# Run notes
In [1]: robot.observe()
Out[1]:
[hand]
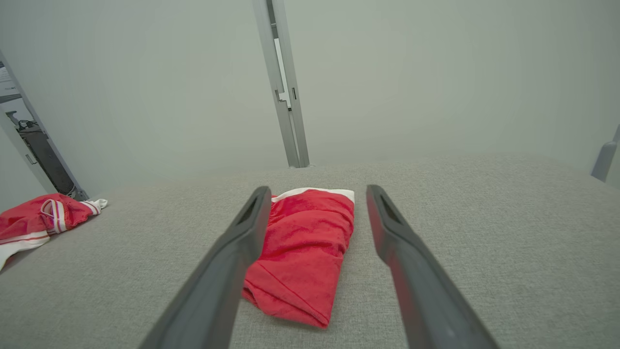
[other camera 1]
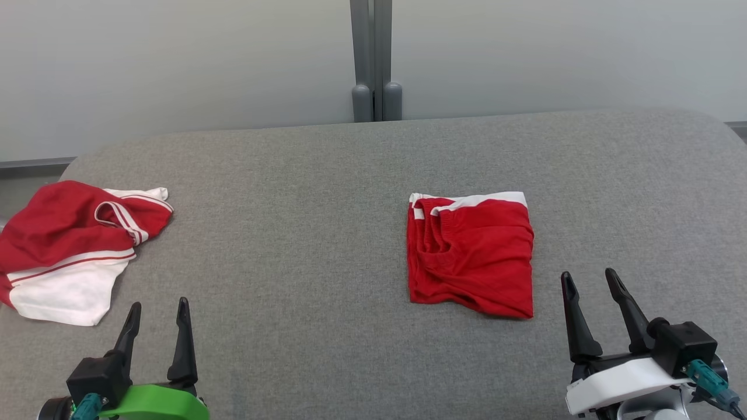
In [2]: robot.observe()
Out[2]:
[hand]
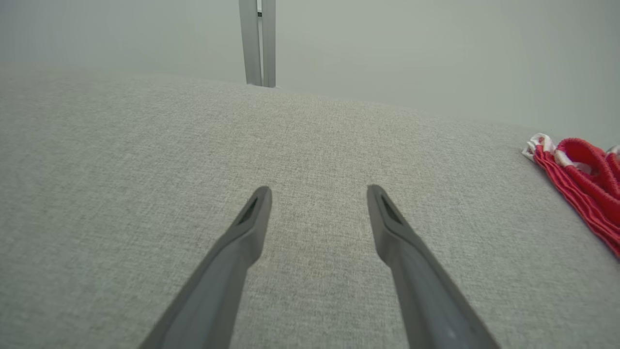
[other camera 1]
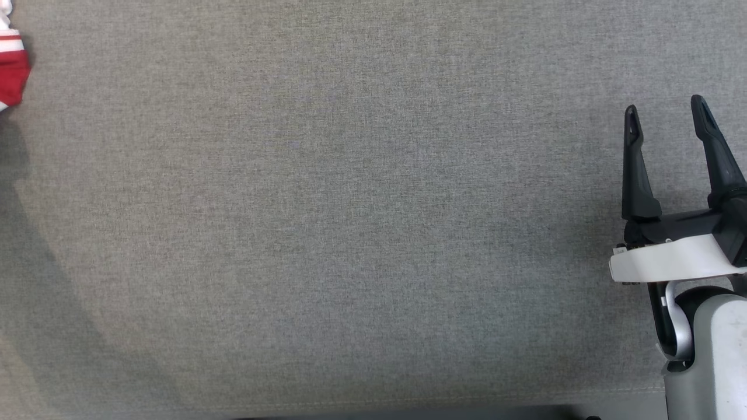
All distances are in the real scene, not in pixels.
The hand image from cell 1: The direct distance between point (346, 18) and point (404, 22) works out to 15.1 centimeters.
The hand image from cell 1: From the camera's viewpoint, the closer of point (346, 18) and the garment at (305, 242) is the garment at (305, 242).
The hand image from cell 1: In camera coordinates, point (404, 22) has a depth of 61.7 centimeters.
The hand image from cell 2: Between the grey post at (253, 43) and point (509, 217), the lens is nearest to point (509, 217).
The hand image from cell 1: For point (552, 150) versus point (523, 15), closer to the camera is point (523, 15).
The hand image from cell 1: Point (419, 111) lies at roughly 71.2 centimeters from the camera.
